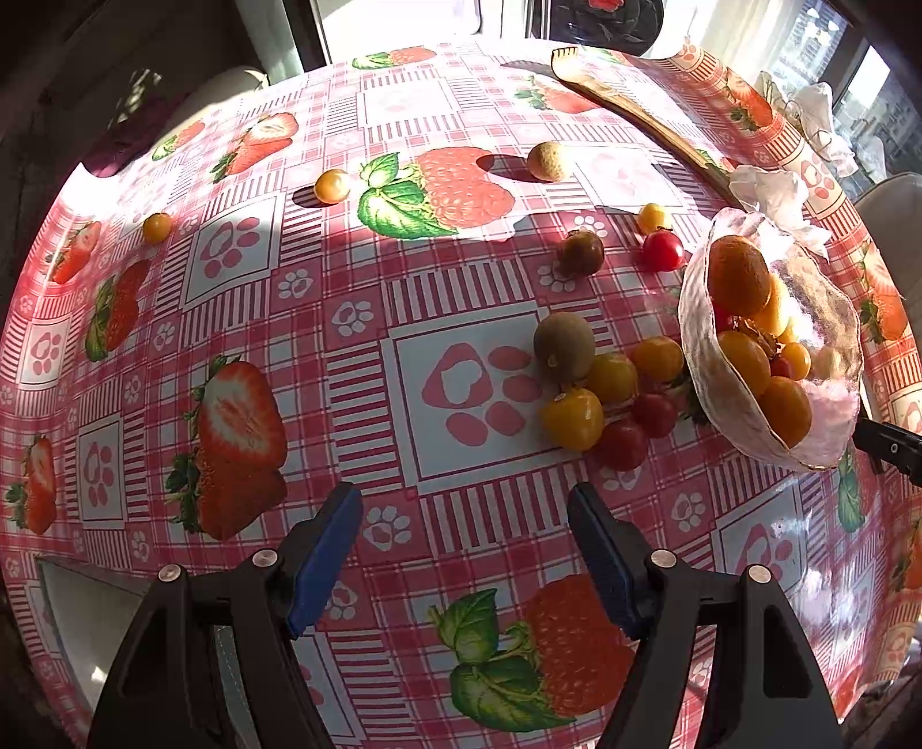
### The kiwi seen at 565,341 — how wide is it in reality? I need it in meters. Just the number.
0.024

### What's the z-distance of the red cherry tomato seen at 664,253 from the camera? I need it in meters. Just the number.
0.153

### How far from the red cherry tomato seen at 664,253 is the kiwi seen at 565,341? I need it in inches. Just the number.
3.4

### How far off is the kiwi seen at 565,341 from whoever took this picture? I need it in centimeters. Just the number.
13.0

